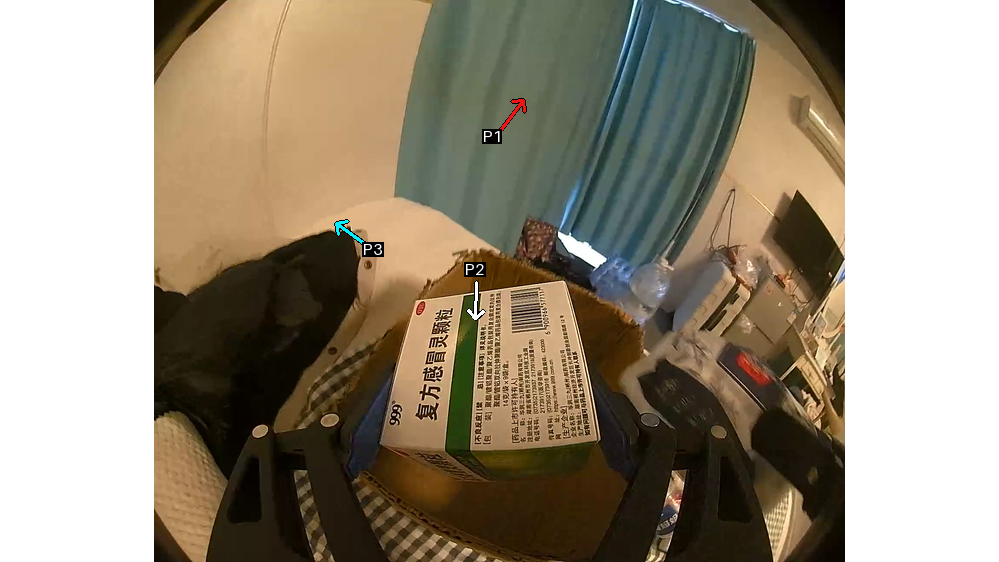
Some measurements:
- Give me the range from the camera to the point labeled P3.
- 18.8 inches
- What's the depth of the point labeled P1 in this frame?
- 31.4 inches
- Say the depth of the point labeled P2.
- 4.2 inches
